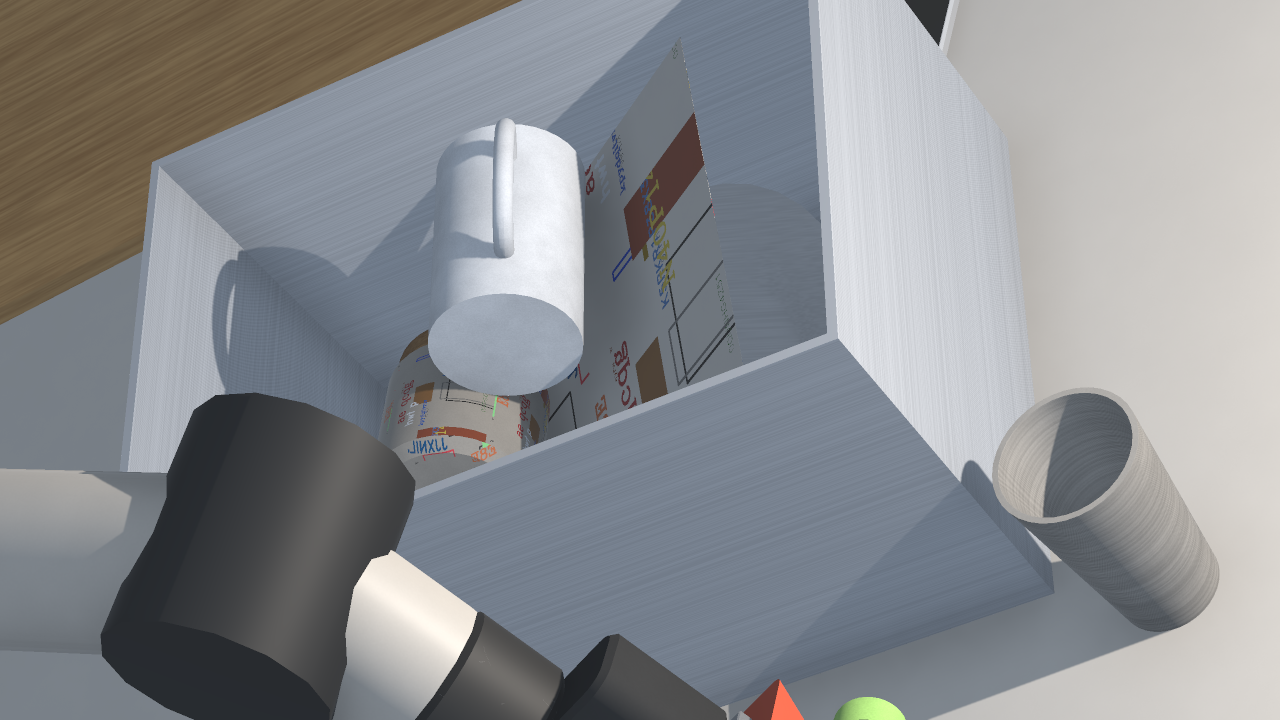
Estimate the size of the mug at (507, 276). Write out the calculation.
Actual size ≈ 13.5 cm
Endpoints: (503, 395), (514, 124)
Apparent size = √((514 - 503)² + (395 - 124)²) = 271 px
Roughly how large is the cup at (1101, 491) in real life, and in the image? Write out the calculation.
Actual size ≈ 12.7 cm
Endpoints: (1024, 414), (1210, 600)
Apparent size = √((1210 - 1024)² + (600 - 414)²) = 263 px
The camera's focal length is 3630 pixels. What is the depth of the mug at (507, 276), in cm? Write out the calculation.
Distance = focal length · actual size / apparent size = 3630 · 13.5 / 271 = 180.8 cm
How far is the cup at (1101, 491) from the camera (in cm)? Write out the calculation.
Distance = focal length · actual size / apparent size = 3630 · 12.7 / 263 = 175.3 cm
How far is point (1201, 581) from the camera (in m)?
1.68
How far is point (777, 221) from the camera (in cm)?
183.4
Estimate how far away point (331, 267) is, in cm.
200.0
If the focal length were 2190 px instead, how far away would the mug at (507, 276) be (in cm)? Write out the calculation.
Distance = focal length · actual size / apparent size = 2190 · 13.5 / 271 = 109.1 cm
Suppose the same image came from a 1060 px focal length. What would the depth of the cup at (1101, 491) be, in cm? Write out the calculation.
Distance = focal length · actual size / apparent size = 1060 · 12.7 / 263 = 51.2 cm
